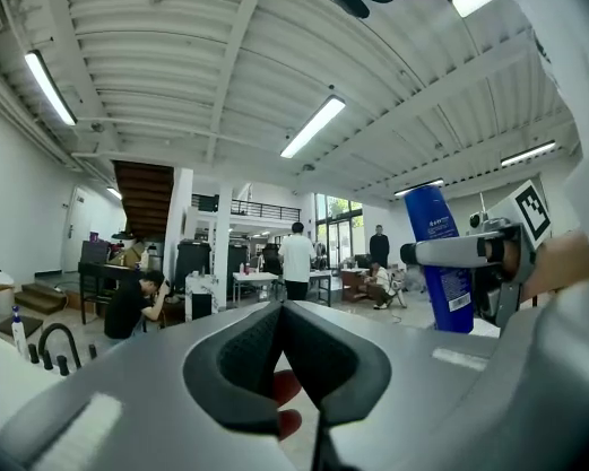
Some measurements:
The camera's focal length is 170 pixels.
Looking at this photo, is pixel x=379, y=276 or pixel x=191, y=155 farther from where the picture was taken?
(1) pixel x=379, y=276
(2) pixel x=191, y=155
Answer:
(1)
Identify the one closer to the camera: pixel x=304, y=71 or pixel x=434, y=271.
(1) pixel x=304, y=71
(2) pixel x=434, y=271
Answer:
(2)
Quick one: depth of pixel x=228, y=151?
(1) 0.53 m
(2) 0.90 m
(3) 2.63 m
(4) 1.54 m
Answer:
(3)
